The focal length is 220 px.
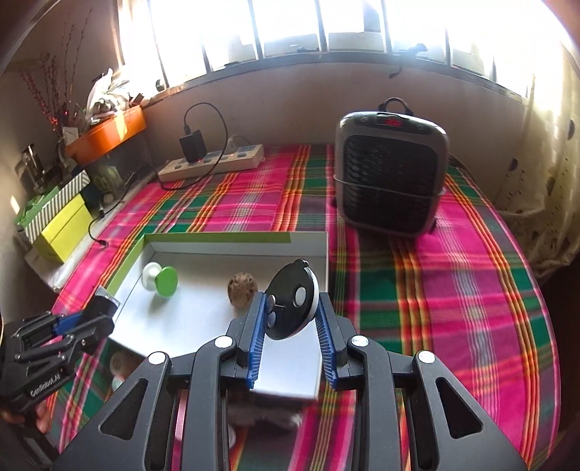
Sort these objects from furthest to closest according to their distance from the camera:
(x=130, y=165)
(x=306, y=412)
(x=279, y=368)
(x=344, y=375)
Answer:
(x=130, y=165) → (x=279, y=368) → (x=306, y=412) → (x=344, y=375)

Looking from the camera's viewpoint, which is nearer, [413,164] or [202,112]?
[413,164]

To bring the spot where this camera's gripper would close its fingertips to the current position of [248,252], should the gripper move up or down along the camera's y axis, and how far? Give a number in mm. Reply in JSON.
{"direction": "up", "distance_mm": 26}

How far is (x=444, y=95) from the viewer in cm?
31.3

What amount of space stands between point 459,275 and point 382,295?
97 mm

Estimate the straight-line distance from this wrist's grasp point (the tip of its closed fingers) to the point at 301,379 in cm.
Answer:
7.1

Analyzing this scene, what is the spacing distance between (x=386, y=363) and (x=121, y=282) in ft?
0.92

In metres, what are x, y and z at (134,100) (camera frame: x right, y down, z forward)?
(-0.415, -0.382, 0.400)

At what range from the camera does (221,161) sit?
422mm

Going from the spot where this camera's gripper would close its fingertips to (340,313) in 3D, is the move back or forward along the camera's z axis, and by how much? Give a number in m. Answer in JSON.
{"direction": "forward", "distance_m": 0.056}

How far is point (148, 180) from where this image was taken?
0.51 meters

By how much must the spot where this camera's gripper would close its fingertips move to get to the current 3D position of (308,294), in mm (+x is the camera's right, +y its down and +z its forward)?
(8, -12, -25)

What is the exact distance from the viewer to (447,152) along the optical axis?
156mm

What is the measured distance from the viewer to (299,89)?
39.9 cm

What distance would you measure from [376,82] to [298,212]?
33.9 cm

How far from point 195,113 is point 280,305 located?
55.4 cm

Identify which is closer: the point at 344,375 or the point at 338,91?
the point at 344,375

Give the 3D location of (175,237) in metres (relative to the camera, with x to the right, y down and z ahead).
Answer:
(-0.137, -0.007, 0.249)

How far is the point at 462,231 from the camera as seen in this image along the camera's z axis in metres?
0.23

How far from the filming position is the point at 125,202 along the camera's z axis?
0.45m

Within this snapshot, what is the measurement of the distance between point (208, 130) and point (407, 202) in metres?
0.50

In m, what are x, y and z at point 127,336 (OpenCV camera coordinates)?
(-0.179, 0.104, 0.185)

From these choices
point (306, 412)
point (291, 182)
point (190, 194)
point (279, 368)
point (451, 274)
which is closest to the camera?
point (306, 412)

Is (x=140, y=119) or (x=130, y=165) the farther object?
(x=130, y=165)

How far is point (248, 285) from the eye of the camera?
191mm

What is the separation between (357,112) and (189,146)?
380 millimetres

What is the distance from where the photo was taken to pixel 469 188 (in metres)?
0.30
